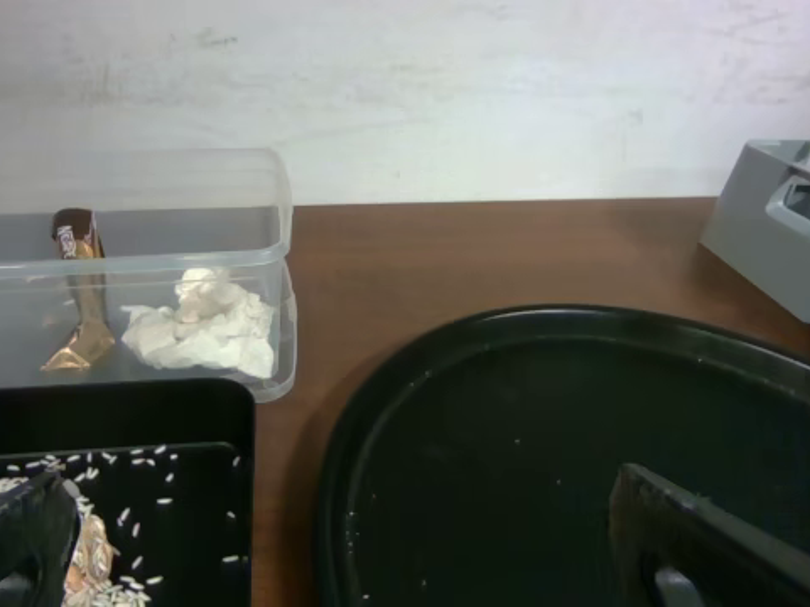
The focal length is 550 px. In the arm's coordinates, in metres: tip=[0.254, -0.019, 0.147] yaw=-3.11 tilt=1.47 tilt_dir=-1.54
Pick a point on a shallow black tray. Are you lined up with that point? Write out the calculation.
Shallow black tray: pixel (493, 424)
Going straight down, the gripper lands: below the image
Error right in the image: about 0.093 m
Error up in the image: about 0.180 m
Image right, in the arm's axes = (cos(yaw), sin(yaw)) = (cos(-3.11), sin(-3.11)) = (-1.000, -0.032)
Image up, in the arm's axes = (-sin(yaw), cos(yaw)) = (0.032, -1.000)
Move = error right * image right + error up * image up = 0.093 * (-1.000, -0.032) + 0.180 * (0.032, -1.000) = (-0.087, -0.183) m
Goal = tip + move = (0.254, -0.019) + (-0.087, -0.183) = (0.167, -0.202) m
Length of the move = sqrt((-0.087)^2 + (-0.183)^2) = 0.203 m
Lined up (within 0.02 m)? 0.203 >= 0.02, so no
